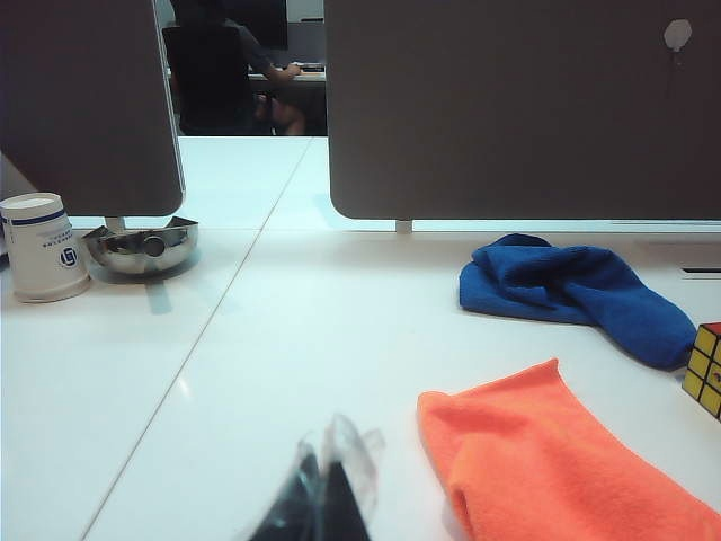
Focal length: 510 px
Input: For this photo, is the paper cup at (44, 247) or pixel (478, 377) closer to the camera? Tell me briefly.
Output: Weighing the paper cup at (44, 247) against pixel (478, 377) for camera distance, the nearer is pixel (478, 377).
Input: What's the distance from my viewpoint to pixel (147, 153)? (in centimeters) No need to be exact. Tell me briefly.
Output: From the lens, pixel (147, 153) is about 65 centimeters away.
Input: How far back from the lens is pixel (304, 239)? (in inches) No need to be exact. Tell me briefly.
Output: Pixel (304, 239) lies at roughly 27 inches from the camera.
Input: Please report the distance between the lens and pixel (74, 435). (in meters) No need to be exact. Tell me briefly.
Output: From the lens, pixel (74, 435) is about 0.35 meters away.
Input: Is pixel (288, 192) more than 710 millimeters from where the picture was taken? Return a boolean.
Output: true
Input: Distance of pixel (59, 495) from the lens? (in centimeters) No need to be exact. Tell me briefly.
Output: From where the picture was taken, pixel (59, 495) is about 30 centimeters away.
